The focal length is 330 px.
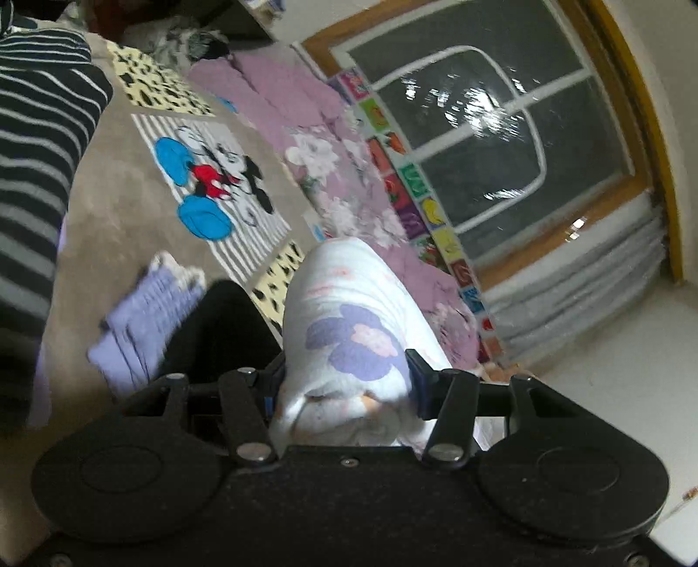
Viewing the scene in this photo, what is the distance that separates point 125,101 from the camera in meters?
0.324

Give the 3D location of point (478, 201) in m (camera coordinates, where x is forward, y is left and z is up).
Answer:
(1.459, -0.617, 0.384)

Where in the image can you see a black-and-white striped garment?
(39, 144)

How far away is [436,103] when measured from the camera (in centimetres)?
131.2

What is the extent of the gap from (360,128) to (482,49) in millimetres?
776

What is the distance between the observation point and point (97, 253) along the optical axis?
213 millimetres

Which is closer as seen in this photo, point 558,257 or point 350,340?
point 350,340

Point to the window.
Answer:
(479,144)

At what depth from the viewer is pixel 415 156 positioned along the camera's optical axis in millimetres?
1419

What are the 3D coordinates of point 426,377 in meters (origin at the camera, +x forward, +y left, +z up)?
(0.108, -0.026, -0.034)

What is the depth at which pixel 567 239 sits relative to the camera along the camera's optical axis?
4.907 ft

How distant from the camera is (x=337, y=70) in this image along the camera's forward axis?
1249 mm

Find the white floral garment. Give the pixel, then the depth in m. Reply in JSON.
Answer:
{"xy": [349, 314], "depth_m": 0.138}

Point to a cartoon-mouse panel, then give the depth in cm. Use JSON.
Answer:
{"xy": [214, 183], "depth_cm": 48.3}

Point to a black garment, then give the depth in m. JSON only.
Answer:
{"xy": [218, 332], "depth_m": 0.242}

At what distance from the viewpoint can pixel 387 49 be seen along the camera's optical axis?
1.228 metres

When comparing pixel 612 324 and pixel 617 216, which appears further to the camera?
pixel 612 324

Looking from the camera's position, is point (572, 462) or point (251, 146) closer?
point (572, 462)

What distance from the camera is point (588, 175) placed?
55.64 inches

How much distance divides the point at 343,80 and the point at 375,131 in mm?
278

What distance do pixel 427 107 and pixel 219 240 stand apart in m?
1.285

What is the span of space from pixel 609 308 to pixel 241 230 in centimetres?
205.5

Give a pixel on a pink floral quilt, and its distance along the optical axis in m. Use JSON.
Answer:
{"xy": [332, 170], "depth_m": 1.074}
